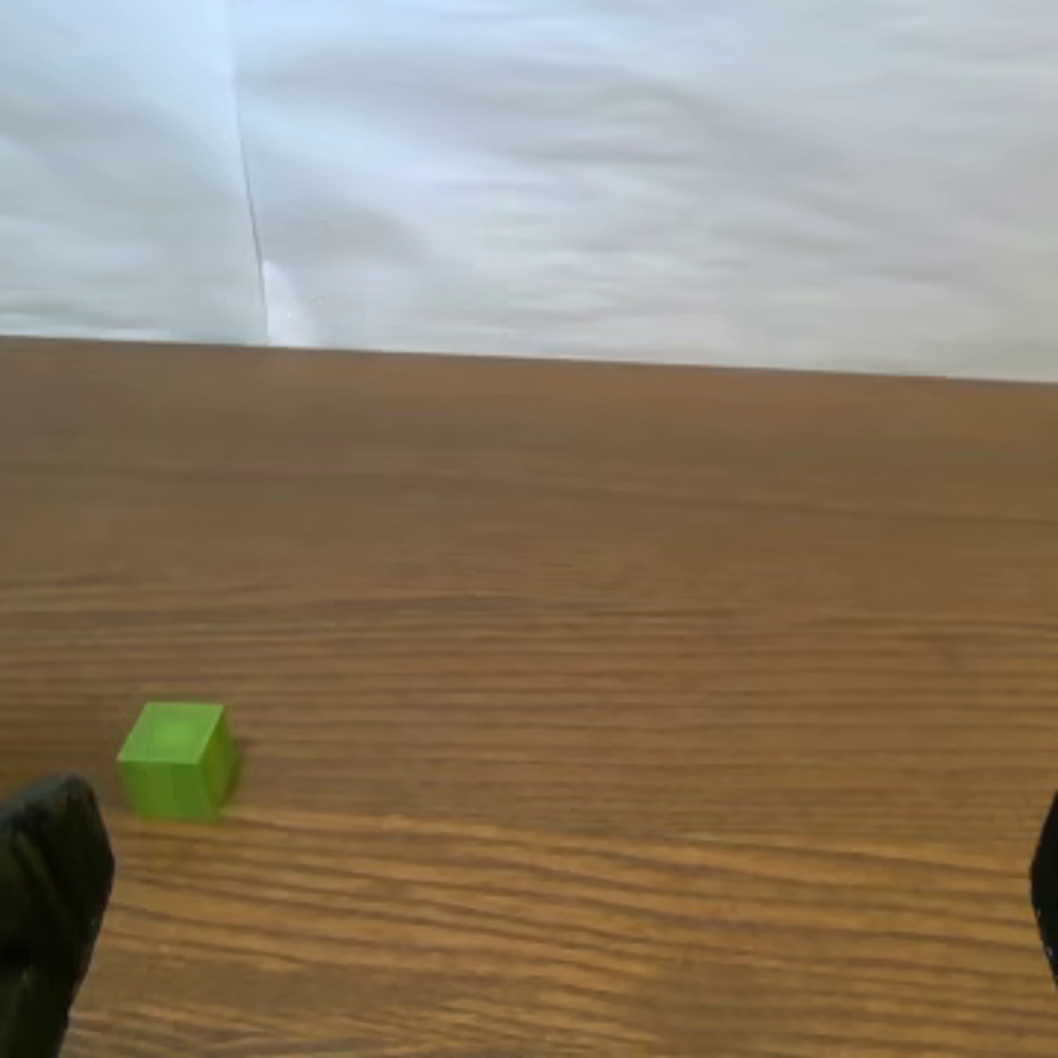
How far should the jaws open to grab the green cube at (180, 756)?
A. 60 mm
B. 36 mm
Answer: B
Give me the range from the camera to the green cube at (180, 756).
A. 455 mm
B. 696 mm
C. 297 mm
D. 1065 mm
Answer: C
